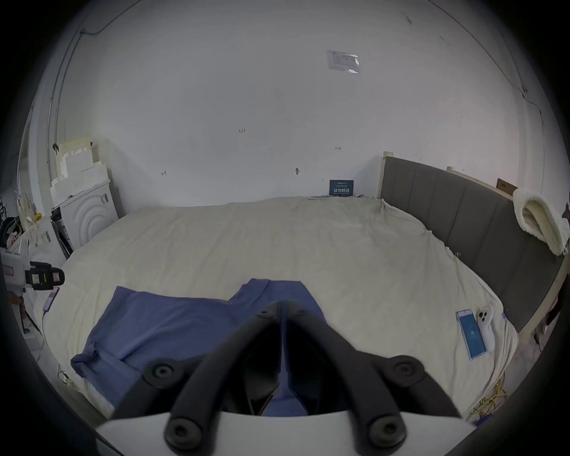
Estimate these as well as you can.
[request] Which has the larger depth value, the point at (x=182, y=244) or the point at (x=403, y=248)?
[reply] the point at (x=182, y=244)
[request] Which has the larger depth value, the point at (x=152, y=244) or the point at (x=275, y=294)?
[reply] the point at (x=152, y=244)
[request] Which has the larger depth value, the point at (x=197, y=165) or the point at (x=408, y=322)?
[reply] the point at (x=197, y=165)
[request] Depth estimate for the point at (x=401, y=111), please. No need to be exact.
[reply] about 84 cm
